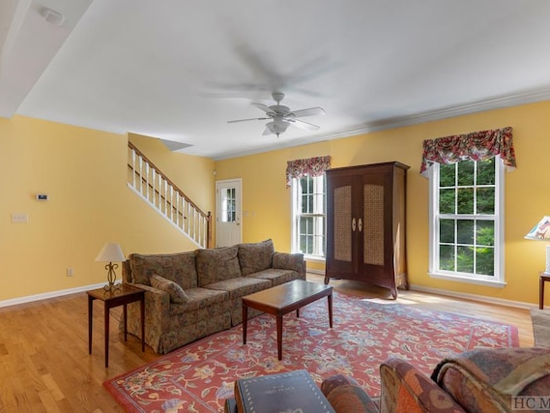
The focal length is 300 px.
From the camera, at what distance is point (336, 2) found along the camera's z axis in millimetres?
2030

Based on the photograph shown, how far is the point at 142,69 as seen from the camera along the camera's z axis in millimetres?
2891

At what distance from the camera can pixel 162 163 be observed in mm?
6749

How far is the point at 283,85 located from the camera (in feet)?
10.9

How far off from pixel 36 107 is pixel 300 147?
168 inches

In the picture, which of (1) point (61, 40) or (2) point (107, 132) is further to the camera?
(2) point (107, 132)

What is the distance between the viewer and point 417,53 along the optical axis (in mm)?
2713

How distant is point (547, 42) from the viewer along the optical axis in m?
2.57

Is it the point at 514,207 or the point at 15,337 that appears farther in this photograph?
the point at 514,207

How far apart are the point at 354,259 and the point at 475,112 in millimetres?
2641

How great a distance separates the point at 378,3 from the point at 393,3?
0.11m

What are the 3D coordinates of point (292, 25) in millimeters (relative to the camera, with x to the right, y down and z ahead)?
(132, -1389, 2273)

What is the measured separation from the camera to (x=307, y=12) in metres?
2.13

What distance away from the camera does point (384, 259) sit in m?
4.36

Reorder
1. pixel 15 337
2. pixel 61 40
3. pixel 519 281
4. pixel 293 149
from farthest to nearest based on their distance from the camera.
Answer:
pixel 293 149 > pixel 519 281 > pixel 15 337 > pixel 61 40

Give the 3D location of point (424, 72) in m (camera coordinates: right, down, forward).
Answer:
(1.53, -1.38, 3.08)

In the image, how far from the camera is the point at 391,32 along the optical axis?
2.38 meters

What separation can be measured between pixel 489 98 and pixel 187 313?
4420mm

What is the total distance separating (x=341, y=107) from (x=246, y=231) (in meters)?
3.78

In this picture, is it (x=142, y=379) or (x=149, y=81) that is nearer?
(x=142, y=379)

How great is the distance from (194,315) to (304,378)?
2.13 m

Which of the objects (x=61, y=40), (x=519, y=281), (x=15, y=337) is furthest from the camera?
(x=519, y=281)

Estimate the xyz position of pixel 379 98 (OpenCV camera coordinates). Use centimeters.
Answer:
(131, -137, 377)
